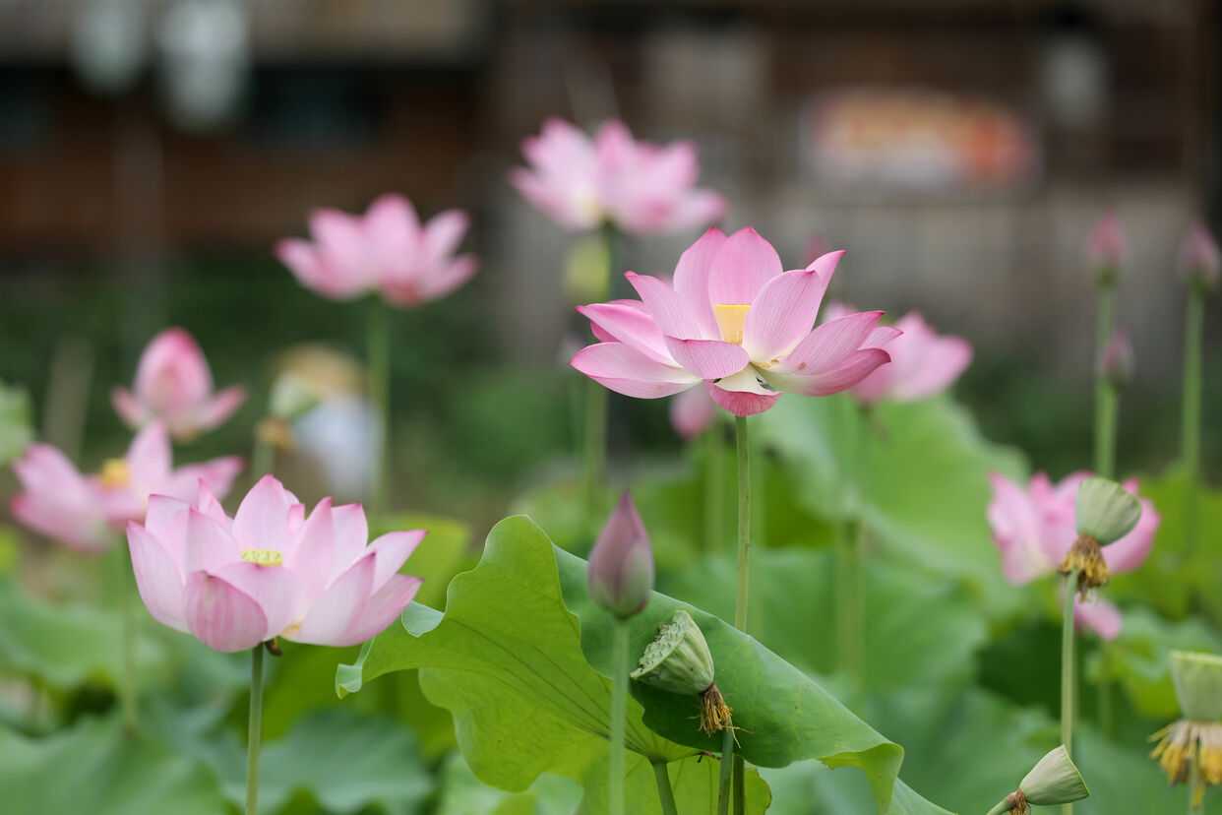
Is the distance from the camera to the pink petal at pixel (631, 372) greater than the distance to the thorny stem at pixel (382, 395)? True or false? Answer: false
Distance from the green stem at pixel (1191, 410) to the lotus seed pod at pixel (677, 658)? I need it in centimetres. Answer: 81.7 cm
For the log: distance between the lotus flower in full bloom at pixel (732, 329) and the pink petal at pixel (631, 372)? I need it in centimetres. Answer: 9.1 cm
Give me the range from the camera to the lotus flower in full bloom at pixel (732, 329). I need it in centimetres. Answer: 116.2 cm
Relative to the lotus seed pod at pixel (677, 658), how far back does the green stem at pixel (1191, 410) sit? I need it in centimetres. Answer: 61.4 cm
